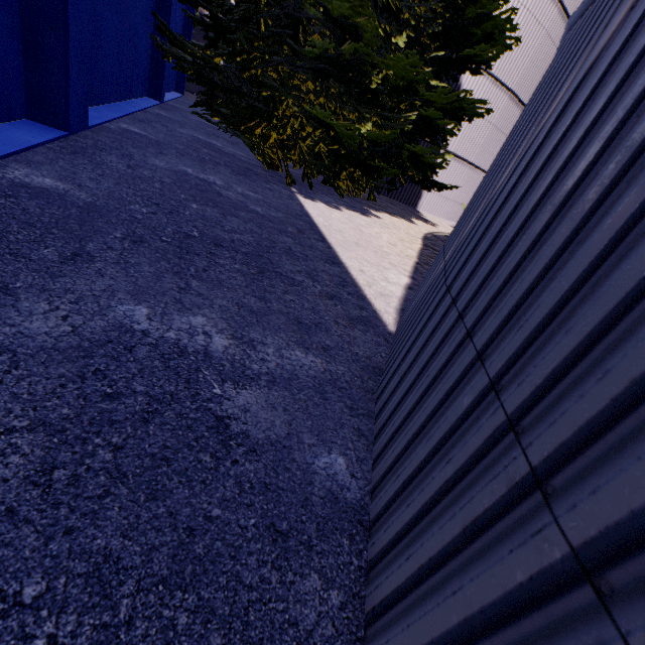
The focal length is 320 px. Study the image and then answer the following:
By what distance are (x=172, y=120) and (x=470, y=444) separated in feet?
41.1

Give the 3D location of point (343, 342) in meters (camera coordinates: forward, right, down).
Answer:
(2.90, 0.19, 0.18)

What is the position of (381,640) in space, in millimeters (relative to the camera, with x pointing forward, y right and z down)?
(1090, 199, 1075)

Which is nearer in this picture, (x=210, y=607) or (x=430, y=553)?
(x=430, y=553)

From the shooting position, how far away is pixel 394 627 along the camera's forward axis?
105cm

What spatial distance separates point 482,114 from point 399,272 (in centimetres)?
863

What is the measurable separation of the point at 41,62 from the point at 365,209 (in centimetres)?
752

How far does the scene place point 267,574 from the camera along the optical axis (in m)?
1.25

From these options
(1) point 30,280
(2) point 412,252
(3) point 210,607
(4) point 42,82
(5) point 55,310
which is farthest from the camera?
(2) point 412,252

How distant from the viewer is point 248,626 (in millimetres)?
1109

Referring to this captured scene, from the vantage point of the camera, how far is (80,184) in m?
3.58

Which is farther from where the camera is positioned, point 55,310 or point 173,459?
point 55,310

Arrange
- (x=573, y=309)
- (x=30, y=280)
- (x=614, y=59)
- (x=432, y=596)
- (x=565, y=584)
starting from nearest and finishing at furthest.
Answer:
(x=565, y=584), (x=573, y=309), (x=432, y=596), (x=614, y=59), (x=30, y=280)

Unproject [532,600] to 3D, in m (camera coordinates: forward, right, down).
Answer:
(0.67, 0.44, 0.58)

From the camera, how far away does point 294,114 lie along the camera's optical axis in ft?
24.8

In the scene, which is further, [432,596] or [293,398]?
[293,398]

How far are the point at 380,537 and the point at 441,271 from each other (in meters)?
1.78

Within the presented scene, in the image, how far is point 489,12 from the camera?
8258 millimetres

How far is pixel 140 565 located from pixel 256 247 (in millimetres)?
3382

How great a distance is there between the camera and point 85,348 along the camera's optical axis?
1808mm

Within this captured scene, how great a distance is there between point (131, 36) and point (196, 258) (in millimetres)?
10261

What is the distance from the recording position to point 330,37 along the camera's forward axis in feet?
23.7

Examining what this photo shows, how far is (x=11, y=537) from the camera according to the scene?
3.52ft
